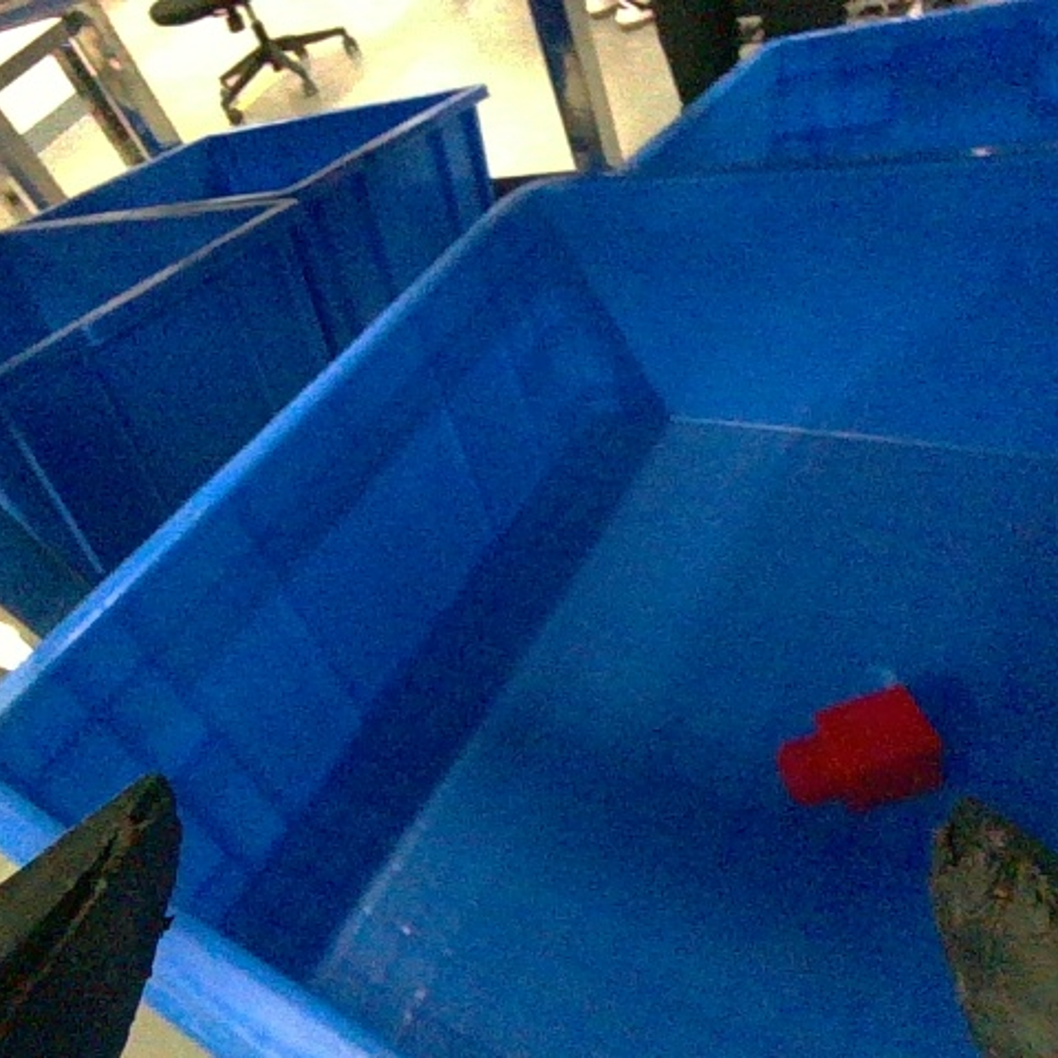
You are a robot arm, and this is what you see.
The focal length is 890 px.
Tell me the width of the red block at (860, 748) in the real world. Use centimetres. Around 4.2 centimetres
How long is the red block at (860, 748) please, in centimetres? Around 6.1 centimetres
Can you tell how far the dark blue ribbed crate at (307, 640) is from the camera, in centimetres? Around 40.9 centimetres
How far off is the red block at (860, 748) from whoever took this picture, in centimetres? Around 34.7 centimetres
